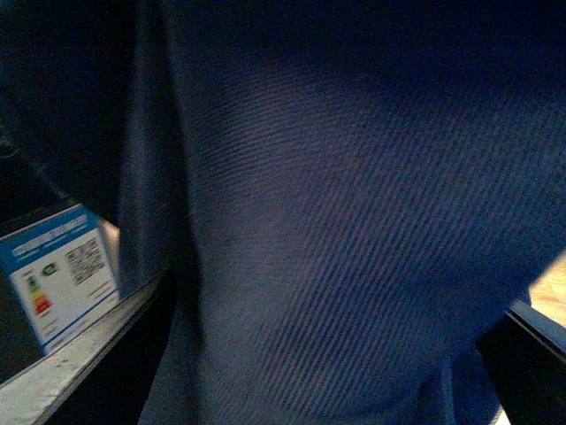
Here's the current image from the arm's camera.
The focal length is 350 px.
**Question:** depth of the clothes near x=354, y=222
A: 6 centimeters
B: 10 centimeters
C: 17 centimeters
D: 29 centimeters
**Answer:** A

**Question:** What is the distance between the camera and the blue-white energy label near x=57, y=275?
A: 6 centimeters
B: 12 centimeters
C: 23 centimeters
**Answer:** C

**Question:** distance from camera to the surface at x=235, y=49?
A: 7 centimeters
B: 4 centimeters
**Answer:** A

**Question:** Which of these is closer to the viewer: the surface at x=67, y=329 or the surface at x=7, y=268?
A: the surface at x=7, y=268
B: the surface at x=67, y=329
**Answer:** A

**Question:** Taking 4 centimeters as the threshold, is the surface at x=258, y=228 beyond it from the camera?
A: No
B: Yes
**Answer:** B

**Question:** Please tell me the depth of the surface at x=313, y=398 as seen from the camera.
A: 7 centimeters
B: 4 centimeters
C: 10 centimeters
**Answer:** A

